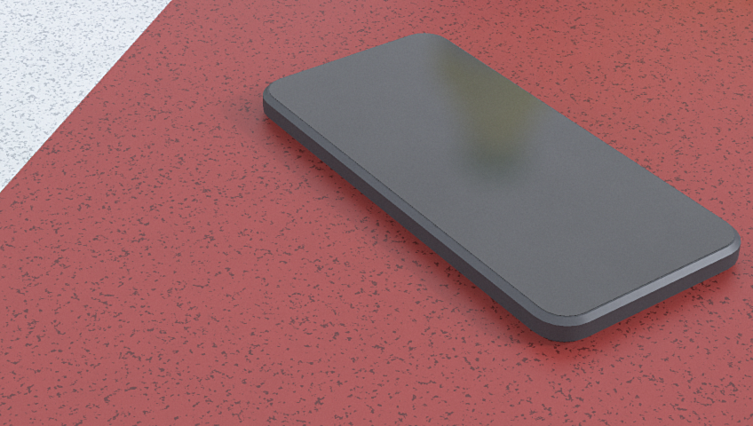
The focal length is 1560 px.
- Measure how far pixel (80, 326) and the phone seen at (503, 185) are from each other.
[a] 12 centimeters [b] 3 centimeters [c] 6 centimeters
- a
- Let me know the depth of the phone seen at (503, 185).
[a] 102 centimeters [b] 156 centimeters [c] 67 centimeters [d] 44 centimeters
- d
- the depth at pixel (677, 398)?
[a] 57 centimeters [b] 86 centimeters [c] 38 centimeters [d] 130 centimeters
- c
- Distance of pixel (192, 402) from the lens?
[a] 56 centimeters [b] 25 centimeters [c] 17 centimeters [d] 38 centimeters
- d
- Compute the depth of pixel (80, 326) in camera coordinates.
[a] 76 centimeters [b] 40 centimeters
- b
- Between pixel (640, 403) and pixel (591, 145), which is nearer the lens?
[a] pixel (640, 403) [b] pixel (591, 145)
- a
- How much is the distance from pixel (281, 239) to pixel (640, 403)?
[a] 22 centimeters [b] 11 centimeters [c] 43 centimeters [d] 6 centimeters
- b
